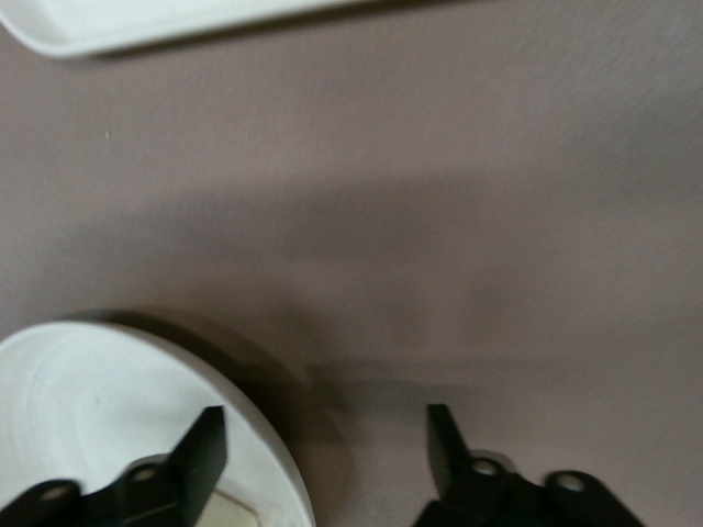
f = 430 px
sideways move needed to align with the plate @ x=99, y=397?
Left: 119 millimeters.
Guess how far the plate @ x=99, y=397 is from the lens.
215 millimeters.
